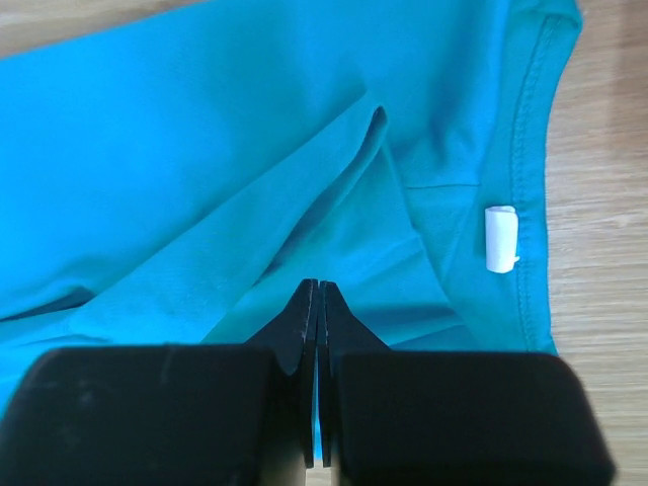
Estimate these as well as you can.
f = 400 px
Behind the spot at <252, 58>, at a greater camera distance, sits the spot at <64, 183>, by 26 mm.
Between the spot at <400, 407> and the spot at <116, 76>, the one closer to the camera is the spot at <400, 407>.
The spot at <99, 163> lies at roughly 177 mm from the camera.
